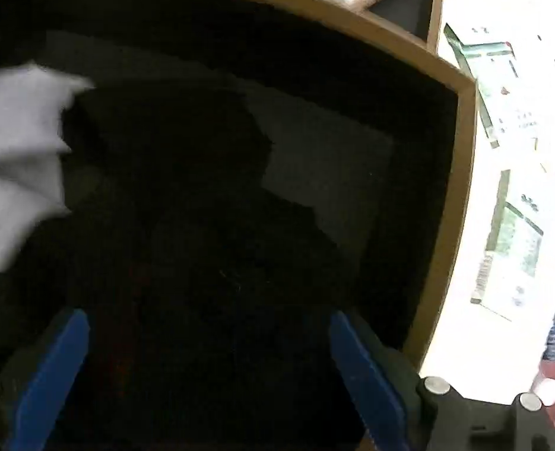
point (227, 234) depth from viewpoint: 6.9 in
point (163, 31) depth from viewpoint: 6.7 in
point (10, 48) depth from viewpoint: 6.4 in
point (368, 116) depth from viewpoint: 7.4 in
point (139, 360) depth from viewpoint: 6.3 in
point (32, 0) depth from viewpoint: 6.1 in
